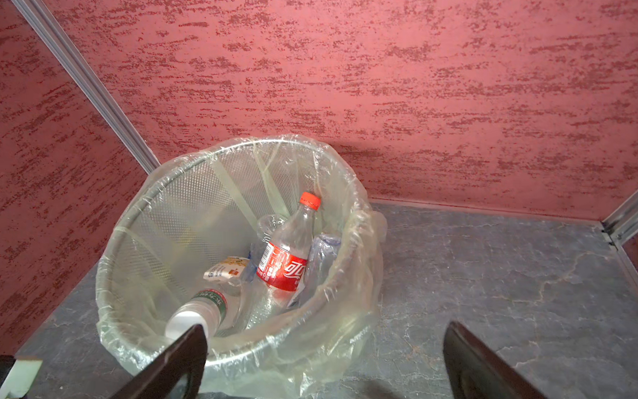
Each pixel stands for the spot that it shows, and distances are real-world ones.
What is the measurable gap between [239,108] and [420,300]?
52.9 centimetres

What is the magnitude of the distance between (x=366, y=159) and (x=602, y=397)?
499mm

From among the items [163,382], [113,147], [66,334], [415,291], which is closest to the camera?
[163,382]

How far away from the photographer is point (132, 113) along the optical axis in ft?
2.180

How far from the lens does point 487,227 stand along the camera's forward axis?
0.522 metres

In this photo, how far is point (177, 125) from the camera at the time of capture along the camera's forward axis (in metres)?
0.645

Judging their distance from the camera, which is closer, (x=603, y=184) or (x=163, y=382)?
(x=163, y=382)

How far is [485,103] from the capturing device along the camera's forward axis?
1.358ft

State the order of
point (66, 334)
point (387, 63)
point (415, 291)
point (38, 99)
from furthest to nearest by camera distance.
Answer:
1. point (38, 99)
2. point (66, 334)
3. point (415, 291)
4. point (387, 63)

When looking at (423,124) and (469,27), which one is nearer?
(469,27)

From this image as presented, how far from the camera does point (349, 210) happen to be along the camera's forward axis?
0.816 ft

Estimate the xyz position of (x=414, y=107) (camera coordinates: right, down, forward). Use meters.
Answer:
(0.178, -0.159, 0.448)

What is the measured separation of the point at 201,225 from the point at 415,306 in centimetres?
38.8

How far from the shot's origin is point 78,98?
0.600 meters

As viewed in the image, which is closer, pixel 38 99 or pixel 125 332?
pixel 125 332

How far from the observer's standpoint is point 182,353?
0.082 metres

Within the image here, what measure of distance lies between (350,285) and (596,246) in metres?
0.579

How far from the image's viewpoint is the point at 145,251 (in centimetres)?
28.1

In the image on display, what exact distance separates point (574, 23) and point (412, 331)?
1.568ft

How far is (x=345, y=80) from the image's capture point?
17.48 inches

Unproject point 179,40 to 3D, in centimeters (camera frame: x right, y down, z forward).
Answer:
(-27.3, -29.0, 47.8)

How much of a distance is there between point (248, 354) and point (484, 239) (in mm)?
523

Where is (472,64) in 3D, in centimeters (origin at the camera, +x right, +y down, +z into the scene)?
(24.2, -19.8, 37.9)
